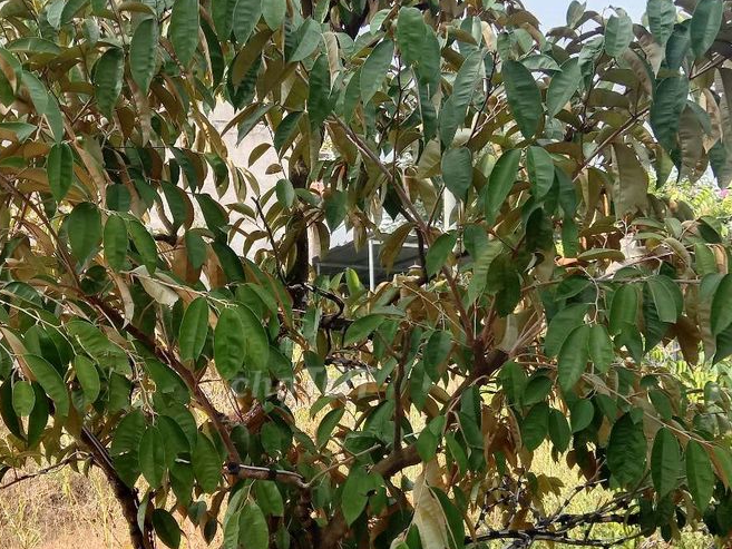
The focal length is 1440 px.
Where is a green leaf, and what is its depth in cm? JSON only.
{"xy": [319, 92], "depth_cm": 191.2}
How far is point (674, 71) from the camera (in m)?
1.890
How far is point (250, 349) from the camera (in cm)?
186.8
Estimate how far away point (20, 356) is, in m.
1.776
